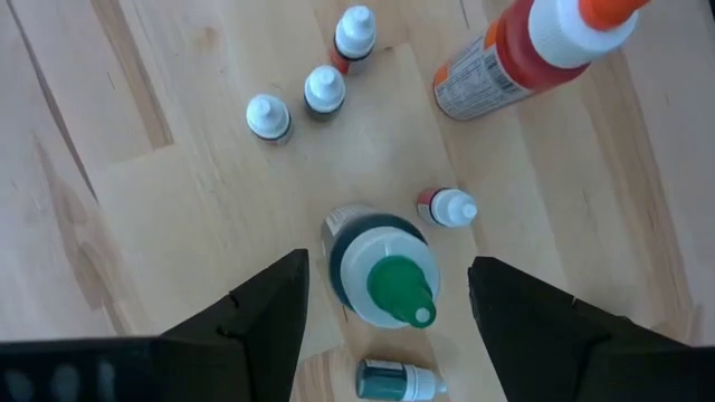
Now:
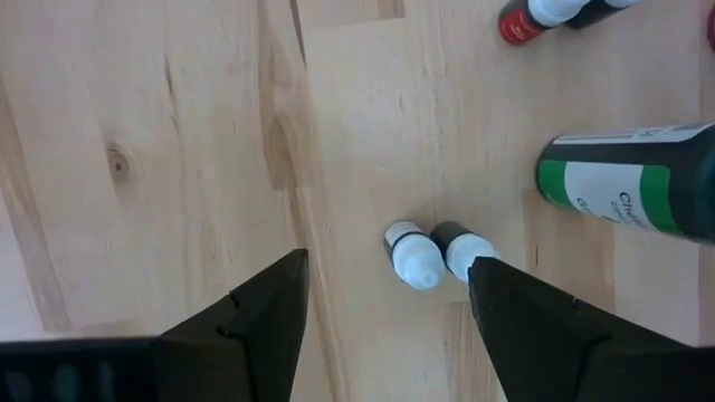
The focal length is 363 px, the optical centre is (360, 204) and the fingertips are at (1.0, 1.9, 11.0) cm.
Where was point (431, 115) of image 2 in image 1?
[218, 216]
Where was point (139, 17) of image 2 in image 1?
out of view
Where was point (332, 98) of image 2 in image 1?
[127, 222]
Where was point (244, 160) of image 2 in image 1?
[58, 290]
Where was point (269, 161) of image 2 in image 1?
[82, 285]
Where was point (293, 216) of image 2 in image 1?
[116, 329]
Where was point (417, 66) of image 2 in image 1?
[196, 180]
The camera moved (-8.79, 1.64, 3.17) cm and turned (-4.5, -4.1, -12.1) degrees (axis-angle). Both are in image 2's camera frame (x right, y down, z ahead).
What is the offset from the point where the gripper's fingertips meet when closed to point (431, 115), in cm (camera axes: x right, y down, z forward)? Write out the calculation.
Match in image 1: (218, 216)
Lens distortion: small
Without the rotation = (218, 216) rotated by (4.5, 4.1, 12.1) degrees = (250, 161)
Parallax in x = 250 - 431 = -181 px
Pixels from centre = 250 - 360 = -110 px
Depth = (focal length · move right - pixels from centre · move ahead) / parallax = (363 · (-8.79) - (-110) · 3.17) / (-181) = (-3190.77 - (-348.7)) / (-181) = -2842.07 / (-181) = 15.7 cm
Right of the camera = (x - centre x) · depth / focal length = (431 - 360) · 15.7 / 363 = 3.1 cm
Down from the camera = (y - centre y) · depth / focal length = (115 - 204) · 15.7 / 363 = -3.8 cm
From the fingertips = (right, down, depth) - fingertips = (3.1, -3.8, 15.7) - (1.0, 1.9, 11.0) = (2.1, -5.7, 4.7) cm
If I closed now, would that point be between the fingertips? no
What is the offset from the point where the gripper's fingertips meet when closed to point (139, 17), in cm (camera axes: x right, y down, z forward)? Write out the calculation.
Match in image 1: out of view, so can't triangulate
Estimated depth ≈ 14.2 cm
Right of the camera ≈ -8.8 cm
Down from the camera ≈ -7.4 cm
From the fingertips = (right, down, depth) - fingertips = (-8.8, -7.4, 14.2) - (1.0, 1.9, 11.0) = (-9.8, -9.3, 3.2) cm
If I closed now, would that point be between the fingertips? no
